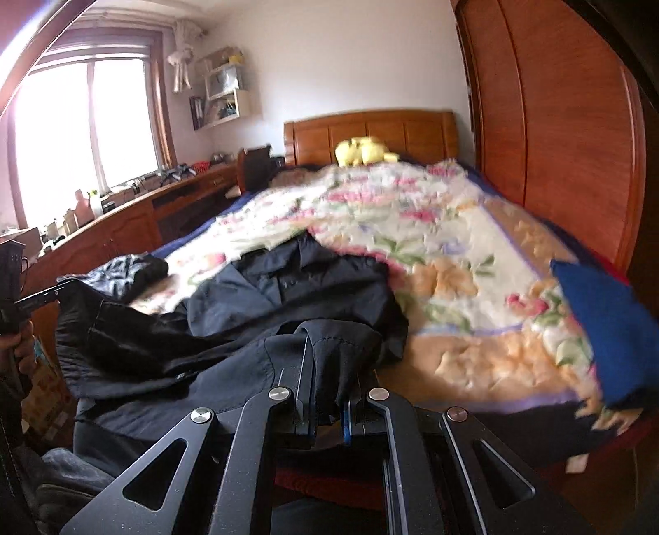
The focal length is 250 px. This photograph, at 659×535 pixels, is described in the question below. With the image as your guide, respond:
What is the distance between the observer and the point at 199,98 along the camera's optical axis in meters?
1.82

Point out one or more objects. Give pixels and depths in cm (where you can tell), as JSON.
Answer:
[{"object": "garment", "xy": [246, 312]}, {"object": "blue cloth", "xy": [597, 321]}, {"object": "desk", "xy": [123, 217], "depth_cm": 110.7}]

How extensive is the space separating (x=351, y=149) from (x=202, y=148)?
1.51 m

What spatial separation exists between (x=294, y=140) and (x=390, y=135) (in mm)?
813

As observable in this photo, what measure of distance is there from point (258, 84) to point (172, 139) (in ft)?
3.04

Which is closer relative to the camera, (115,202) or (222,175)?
(115,202)

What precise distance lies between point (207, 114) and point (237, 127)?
341 mm

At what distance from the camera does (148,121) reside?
4.857 ft

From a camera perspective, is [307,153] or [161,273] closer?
[161,273]

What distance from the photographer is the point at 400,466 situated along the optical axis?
4.8cm

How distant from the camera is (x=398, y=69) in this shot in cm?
150.0

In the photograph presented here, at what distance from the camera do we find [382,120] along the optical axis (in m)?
1.74

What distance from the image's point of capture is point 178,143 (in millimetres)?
1816

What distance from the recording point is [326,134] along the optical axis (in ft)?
6.21

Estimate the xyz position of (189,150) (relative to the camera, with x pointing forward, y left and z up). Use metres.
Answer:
(1.962, 1.300, 1.205)

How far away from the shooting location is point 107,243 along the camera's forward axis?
1.02 metres

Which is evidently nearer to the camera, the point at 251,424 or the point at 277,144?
the point at 251,424

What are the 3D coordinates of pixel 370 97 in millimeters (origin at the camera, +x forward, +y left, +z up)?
(1689, -354, 1460)
